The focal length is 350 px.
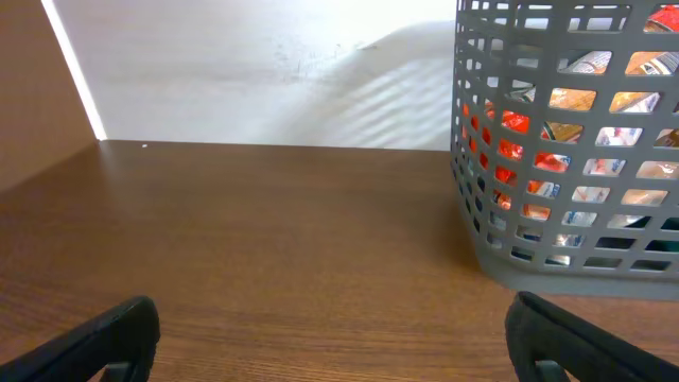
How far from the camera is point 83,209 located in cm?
46.1

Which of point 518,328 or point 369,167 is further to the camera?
point 369,167

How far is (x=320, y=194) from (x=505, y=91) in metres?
0.290

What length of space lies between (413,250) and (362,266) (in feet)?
0.205

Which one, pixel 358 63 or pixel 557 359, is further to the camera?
pixel 358 63

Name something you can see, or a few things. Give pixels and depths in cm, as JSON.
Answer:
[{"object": "white wall", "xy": [265, 74], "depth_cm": 58.5}]

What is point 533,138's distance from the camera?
241 mm

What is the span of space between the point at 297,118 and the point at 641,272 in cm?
50.8

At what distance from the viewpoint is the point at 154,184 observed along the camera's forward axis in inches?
20.50

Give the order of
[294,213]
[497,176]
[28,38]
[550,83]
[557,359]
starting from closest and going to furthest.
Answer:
[557,359] < [550,83] < [497,176] < [294,213] < [28,38]

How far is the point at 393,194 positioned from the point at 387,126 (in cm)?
17.0

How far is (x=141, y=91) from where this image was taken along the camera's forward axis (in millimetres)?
627

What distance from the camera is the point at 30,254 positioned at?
1.252 ft

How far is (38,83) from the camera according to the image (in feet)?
1.821

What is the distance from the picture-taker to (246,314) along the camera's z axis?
1.004ft

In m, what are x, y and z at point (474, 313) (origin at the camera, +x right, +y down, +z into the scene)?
(0.119, 0.108, 0.304)

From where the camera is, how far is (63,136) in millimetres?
598

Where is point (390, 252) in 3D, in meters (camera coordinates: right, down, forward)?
(0.055, 0.066, 0.379)
